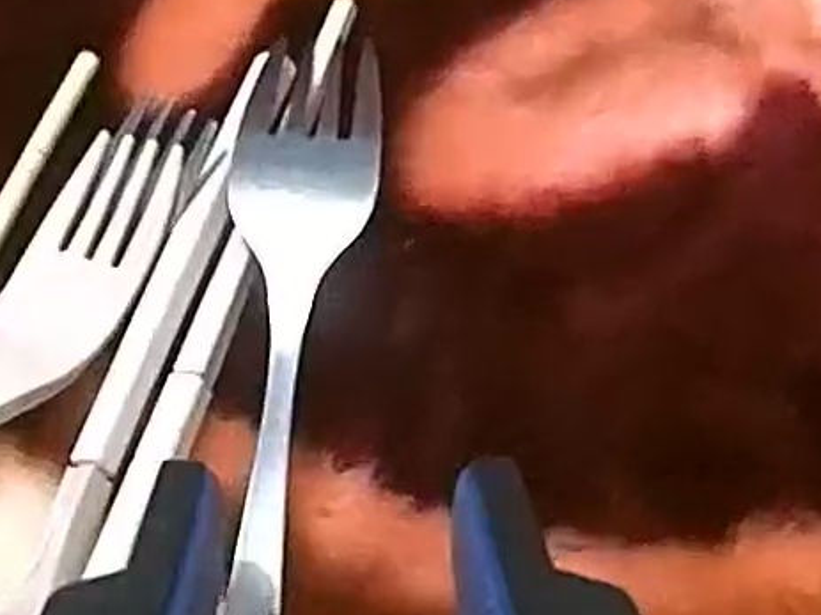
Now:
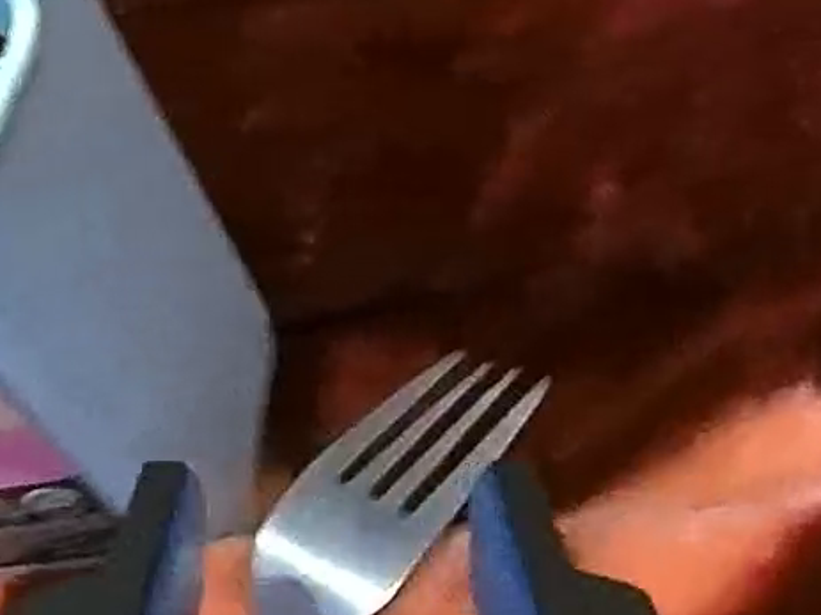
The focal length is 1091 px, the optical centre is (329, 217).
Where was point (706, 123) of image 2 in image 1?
out of view
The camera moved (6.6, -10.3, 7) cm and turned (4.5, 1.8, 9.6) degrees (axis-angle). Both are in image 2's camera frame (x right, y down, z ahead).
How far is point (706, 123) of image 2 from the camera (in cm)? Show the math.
In image 1: out of view, so can't triangulate
Depth ≈ 17.7 cm
